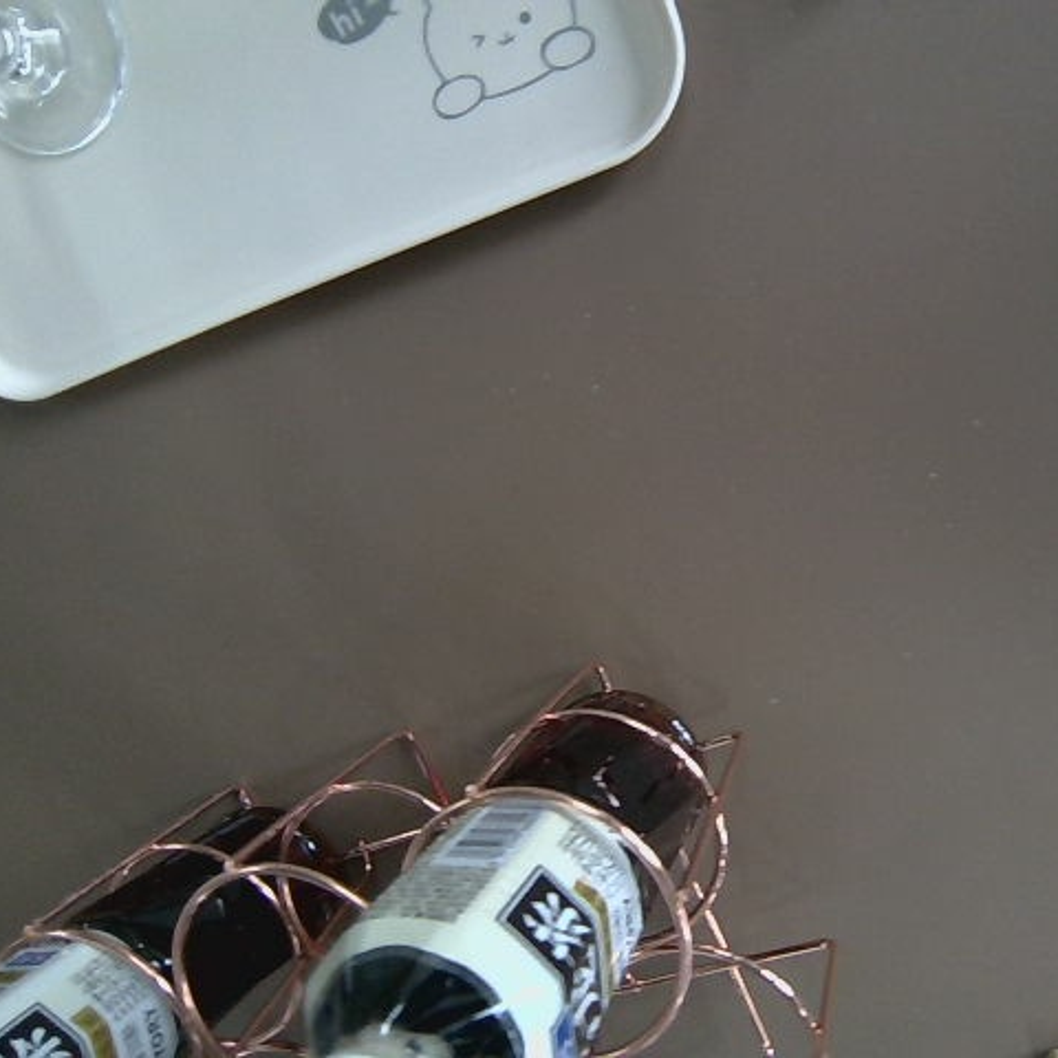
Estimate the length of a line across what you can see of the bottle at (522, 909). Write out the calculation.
Real size ≈ 5.7 cm
Edges: (441, 836), (611, 989)
Apparent size = √((611 - 441)² + (989 - 836)²) = 229 px
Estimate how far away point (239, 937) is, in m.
0.37
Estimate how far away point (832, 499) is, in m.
0.36
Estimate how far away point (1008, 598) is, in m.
0.36
